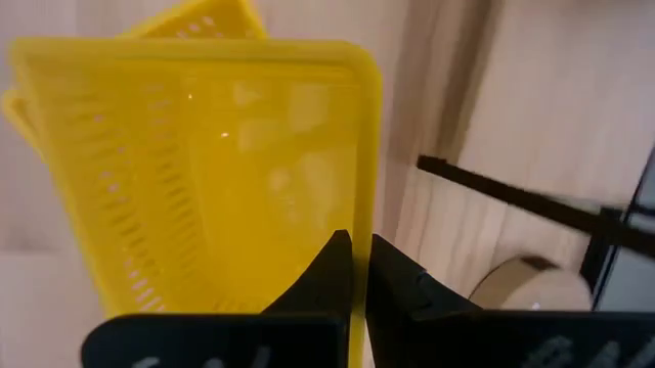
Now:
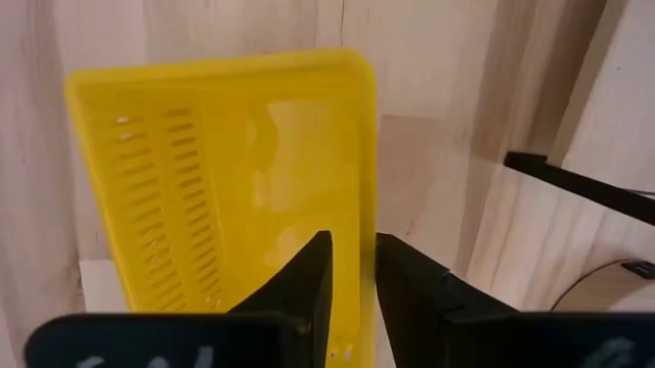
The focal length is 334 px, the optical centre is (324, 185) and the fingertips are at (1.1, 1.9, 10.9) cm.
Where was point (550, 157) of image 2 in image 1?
[448, 159]
